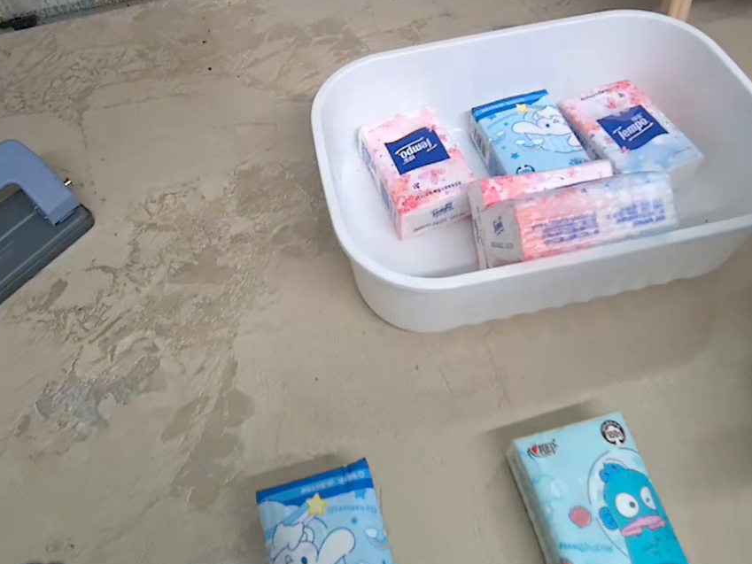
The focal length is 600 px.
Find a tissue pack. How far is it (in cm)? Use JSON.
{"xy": [580, 474], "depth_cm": 25.3}
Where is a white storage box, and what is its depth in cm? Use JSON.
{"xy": [426, 289], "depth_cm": 26.3}
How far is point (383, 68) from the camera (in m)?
0.356
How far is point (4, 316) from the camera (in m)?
0.348
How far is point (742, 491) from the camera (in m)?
0.270
